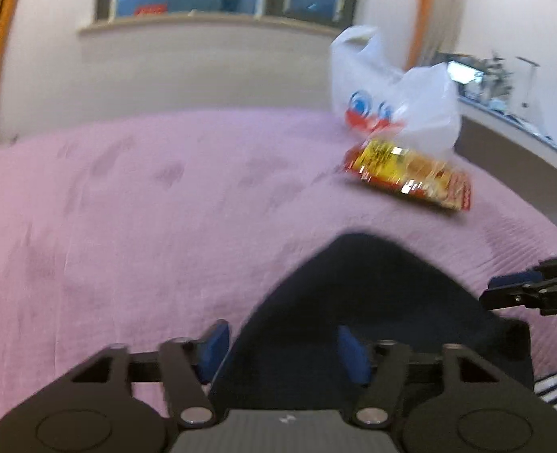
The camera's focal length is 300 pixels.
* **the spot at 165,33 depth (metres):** 1.224
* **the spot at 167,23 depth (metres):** 1.199
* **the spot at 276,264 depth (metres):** 0.334
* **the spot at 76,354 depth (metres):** 0.205
